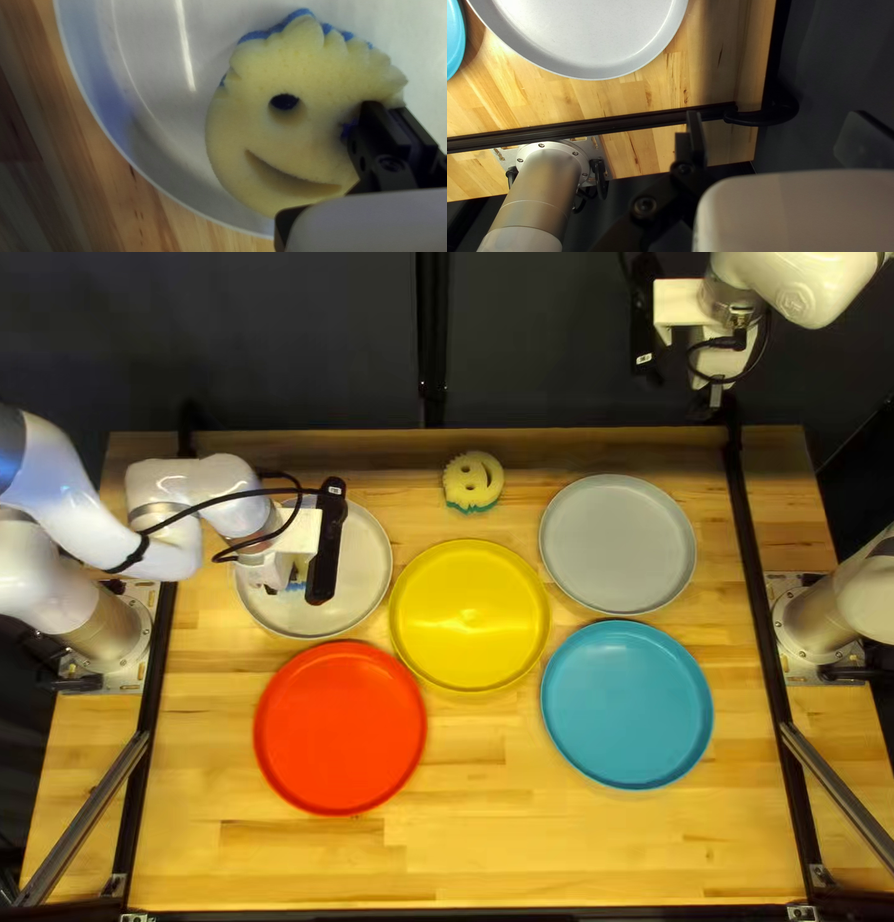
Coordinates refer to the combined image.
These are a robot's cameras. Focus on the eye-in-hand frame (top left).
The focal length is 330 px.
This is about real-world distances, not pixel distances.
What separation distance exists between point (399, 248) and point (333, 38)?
0.10 metres

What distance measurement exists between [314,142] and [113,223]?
175 millimetres

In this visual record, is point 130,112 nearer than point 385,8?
No

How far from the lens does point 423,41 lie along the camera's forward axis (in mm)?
161

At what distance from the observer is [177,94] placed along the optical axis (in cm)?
19.3

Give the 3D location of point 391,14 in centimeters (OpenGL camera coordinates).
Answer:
(8.3, 5.6, -15.7)

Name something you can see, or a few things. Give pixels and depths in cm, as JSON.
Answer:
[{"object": "plate", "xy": [141, 34], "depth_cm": 17.9}, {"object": "sponge", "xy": [311, 70], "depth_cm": 14.0}]

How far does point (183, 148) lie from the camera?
210 mm

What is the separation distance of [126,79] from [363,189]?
0.460ft

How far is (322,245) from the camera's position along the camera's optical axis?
0.07 m

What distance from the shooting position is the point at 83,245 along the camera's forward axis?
0.27 metres

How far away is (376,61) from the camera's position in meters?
0.14

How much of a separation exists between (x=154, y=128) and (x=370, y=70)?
12.7 centimetres

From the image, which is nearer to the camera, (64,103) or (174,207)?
(64,103)

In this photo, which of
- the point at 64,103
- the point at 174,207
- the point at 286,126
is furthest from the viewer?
the point at 174,207

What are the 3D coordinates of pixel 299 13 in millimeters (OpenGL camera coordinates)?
(36, 53, -152)

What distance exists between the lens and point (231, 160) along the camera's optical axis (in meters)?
0.17

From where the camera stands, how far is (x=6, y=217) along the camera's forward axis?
0.873ft
